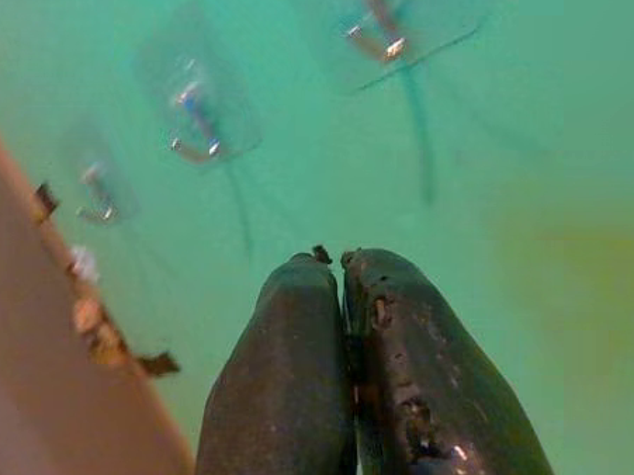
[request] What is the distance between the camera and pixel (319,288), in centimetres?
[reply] 7.7
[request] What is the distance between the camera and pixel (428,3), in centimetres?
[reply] 15.4
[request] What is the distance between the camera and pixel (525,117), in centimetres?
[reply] 15.5
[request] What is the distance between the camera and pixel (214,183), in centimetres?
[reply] 24.4
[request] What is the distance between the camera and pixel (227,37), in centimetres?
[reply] 20.2
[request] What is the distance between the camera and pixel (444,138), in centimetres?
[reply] 17.1
